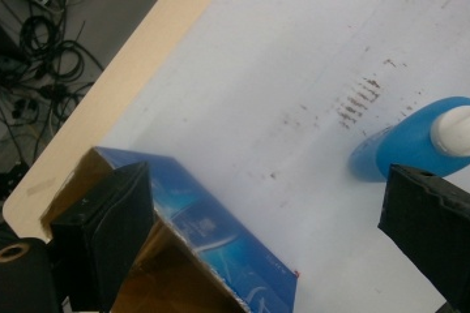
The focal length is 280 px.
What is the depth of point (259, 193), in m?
0.396
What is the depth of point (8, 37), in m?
1.341
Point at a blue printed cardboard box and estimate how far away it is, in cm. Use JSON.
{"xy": [252, 278], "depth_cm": 27.7}
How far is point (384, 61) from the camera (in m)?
0.371
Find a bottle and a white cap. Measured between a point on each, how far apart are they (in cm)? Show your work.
Bottle: pixel (440, 140), depth ≈ 18.8 cm
White cap: pixel (465, 127), depth ≈ 17.9 cm
Gap in the image plane ≈ 1.2 cm
Depth gap = 18.8 - 17.9 = 0.9 cm
Straight-line distance = sqrt(gap in the image plane^2 + depth gap^2) = sqrt(1.2^2 + 0.9^2) = 1.5 cm
